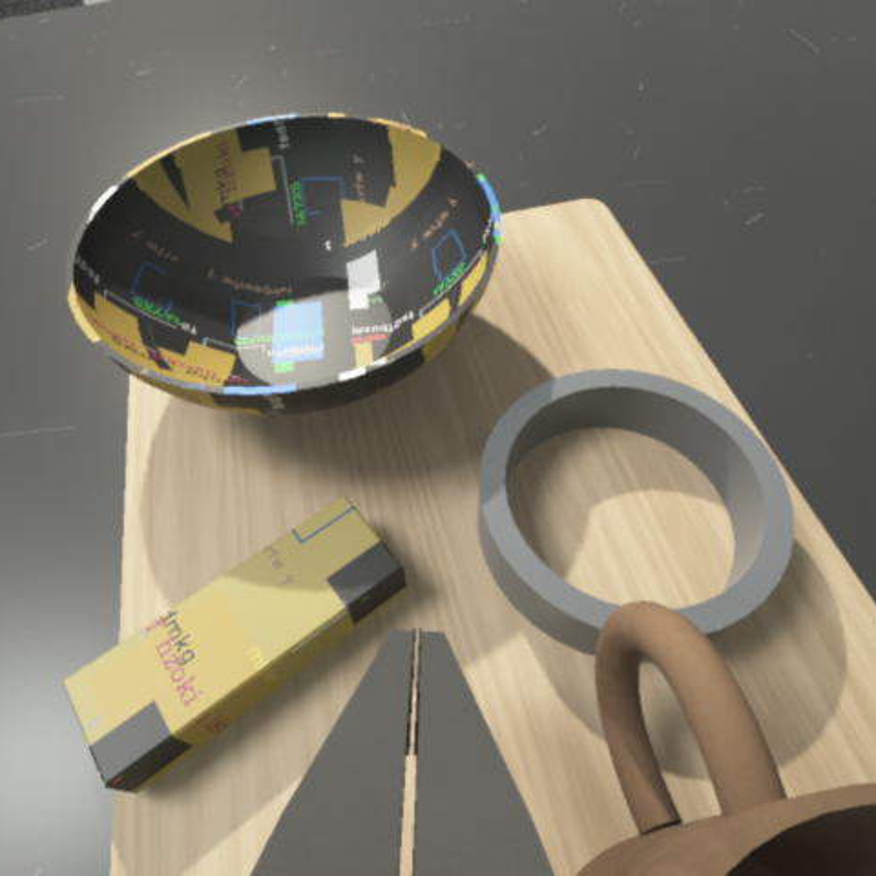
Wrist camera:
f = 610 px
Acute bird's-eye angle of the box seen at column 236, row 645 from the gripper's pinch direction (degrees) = 40
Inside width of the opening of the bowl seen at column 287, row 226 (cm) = 14.1
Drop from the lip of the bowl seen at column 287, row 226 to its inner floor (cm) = 4.9
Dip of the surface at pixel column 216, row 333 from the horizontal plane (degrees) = 37
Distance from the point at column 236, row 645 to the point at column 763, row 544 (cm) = 14.8
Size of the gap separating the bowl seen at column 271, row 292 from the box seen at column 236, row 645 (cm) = 2.7
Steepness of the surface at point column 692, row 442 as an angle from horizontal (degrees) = 90
